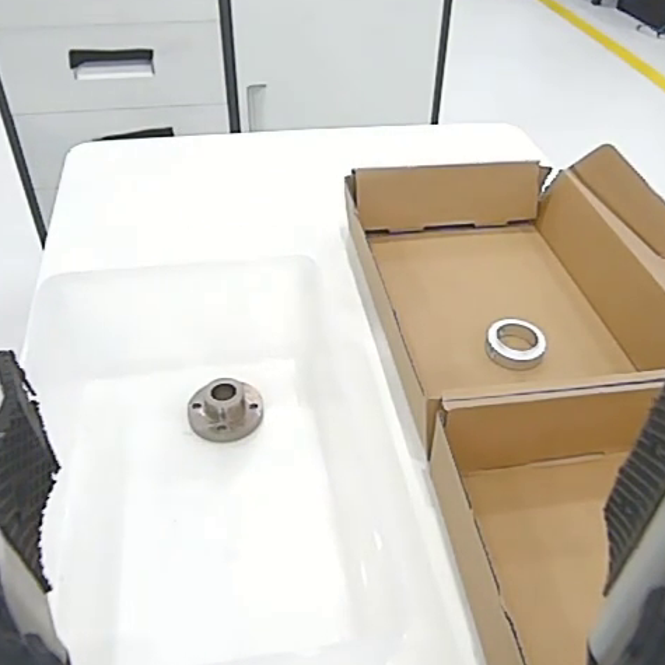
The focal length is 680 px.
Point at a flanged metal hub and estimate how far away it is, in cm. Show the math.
Position in the image: (227, 412)
Endpoints: (188, 410), (263, 410)
Size in the image = 263 - 188 = 75 px
True size ≈ 5.5 cm
Depth = focal length · true size / size in the image = 680 · 5.5 / 75 = 49.9 cm
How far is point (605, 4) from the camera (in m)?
3.872
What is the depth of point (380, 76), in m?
1.176
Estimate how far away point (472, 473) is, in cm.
47.3
